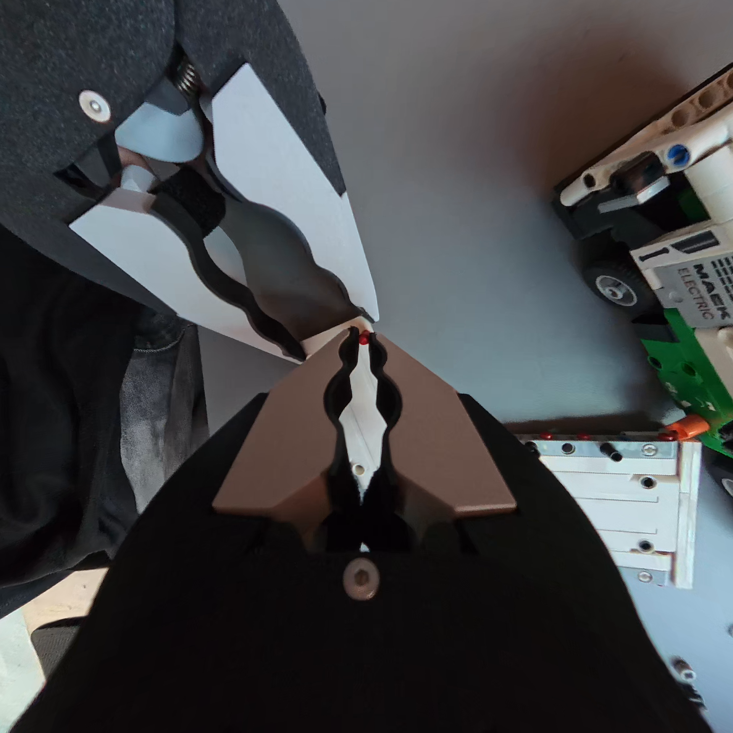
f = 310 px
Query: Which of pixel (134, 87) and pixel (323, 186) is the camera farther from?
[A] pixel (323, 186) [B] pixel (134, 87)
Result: A
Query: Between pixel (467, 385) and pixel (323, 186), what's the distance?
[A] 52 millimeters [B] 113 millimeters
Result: B
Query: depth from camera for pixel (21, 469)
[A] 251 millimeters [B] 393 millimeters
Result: A
